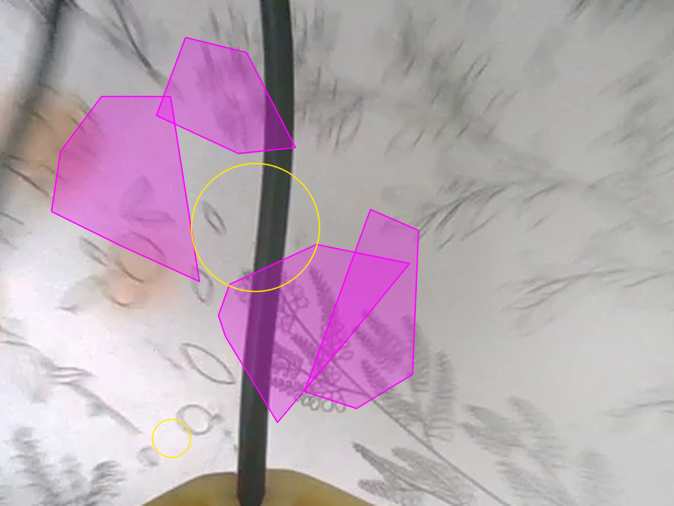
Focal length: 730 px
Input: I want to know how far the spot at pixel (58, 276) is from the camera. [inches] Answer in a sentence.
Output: The estimated depth of the spot at pixel (58, 276) from the camera is 4.8 in.
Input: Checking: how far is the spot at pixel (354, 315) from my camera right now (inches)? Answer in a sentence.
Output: The spot at pixel (354, 315) has a depth from the camera of 5.1 in.
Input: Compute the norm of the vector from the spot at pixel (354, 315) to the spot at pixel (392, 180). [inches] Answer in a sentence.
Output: The spot at pixel (392, 180) lies at a distance from the spot at pixel (354, 315) of about 1.0 in.
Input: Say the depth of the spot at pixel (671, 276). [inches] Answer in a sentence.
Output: The camera is separated from the spot at pixel (671, 276) by 5.3 in.
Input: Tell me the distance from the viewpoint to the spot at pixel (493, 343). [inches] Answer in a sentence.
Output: In camera coordinates, the spot at pixel (493, 343) has a depth of 5.3 in.
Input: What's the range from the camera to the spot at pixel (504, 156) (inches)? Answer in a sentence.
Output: The camera sees the spot at pixel (504, 156) at a depth of 4.9 in.
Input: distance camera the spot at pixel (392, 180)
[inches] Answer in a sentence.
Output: By my estimate, the spot at pixel (392, 180) is 4.9 in from the camera.
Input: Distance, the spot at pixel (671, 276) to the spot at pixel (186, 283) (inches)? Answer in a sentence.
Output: The Euclidean distance from the spot at pixel (671, 276) to the spot at pixel (186, 283) measures 3.3 in.
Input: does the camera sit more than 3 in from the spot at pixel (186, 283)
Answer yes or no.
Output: yes
